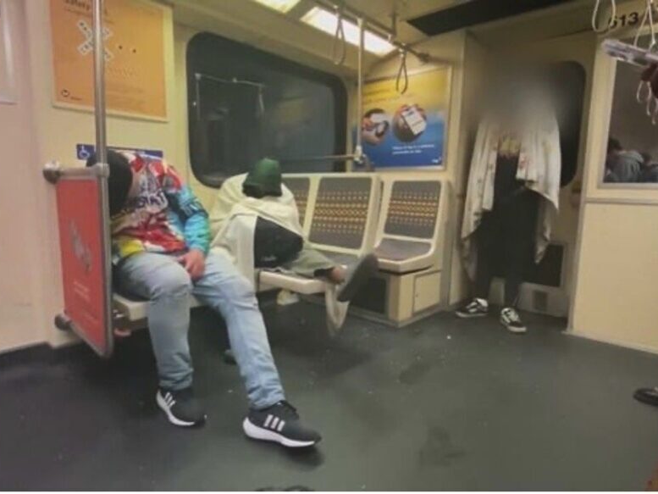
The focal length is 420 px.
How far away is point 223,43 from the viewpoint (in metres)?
2.72

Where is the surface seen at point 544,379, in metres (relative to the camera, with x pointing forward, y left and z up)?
(1.93, -0.98, -0.60)

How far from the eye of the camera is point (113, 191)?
4.93ft

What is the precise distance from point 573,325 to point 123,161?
2.57m

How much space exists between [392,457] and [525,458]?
42cm

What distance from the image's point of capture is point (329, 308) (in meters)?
2.02

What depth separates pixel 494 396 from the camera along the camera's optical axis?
1751 millimetres

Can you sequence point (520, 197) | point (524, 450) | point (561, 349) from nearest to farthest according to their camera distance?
point (524, 450) → point (561, 349) → point (520, 197)

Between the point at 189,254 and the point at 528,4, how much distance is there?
93.4 inches

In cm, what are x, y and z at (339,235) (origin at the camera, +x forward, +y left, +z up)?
(254, -6, 7)

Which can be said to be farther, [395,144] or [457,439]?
[395,144]

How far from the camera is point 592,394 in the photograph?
179 cm

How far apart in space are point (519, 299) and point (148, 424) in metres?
2.64

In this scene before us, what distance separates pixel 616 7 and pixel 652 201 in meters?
1.08

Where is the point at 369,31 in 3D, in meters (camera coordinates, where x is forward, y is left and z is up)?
(2.69, -0.26, 1.37)

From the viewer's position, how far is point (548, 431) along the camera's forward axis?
1498mm

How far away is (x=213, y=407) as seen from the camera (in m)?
1.62

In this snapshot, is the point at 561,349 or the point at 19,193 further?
the point at 561,349

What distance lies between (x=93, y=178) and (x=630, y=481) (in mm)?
1913

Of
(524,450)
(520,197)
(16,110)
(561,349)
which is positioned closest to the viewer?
(524,450)

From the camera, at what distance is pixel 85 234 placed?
152 cm

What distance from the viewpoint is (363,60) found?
11.1 feet

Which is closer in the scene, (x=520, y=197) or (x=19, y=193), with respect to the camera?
(x=19, y=193)
